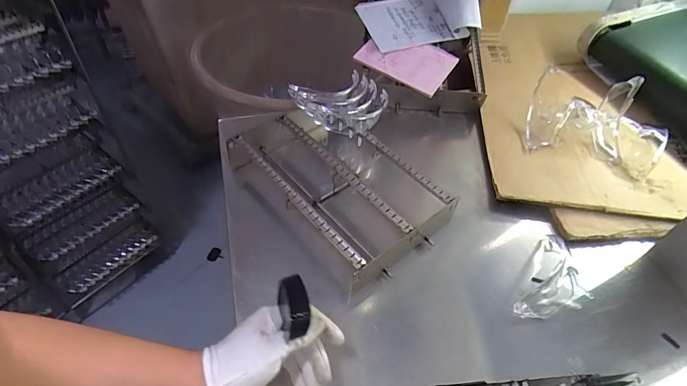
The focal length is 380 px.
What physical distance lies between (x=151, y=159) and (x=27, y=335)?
1.660 m

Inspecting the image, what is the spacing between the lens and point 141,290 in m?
1.351

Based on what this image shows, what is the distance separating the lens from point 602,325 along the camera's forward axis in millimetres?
501

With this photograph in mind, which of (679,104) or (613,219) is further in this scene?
(679,104)

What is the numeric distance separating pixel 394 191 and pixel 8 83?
31.20 inches

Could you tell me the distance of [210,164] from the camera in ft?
5.202

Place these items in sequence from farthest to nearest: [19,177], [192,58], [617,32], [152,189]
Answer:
[152,189] → [192,58] → [19,177] → [617,32]

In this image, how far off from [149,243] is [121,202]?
0.188 metres

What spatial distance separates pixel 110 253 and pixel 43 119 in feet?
1.659

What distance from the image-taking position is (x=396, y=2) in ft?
2.918

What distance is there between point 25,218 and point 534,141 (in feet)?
3.815

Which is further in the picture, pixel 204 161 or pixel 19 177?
pixel 204 161

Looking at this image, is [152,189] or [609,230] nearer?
[609,230]

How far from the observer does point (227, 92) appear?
101.1 centimetres

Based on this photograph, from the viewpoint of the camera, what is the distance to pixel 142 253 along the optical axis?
1.303 meters

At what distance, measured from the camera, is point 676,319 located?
0.515m

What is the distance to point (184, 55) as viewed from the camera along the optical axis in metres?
1.202

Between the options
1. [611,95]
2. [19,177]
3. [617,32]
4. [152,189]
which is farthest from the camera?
[152,189]

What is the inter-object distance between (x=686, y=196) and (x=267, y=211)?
27.35 inches

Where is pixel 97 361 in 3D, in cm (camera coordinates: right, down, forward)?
(-21.7, 14.9, 33.9)

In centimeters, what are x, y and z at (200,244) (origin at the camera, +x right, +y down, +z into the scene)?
(-54.5, 19.6, 146.6)

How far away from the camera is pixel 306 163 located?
73.5 cm

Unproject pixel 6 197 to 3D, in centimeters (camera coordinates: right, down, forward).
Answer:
(-84.6, 1.2, 96.4)
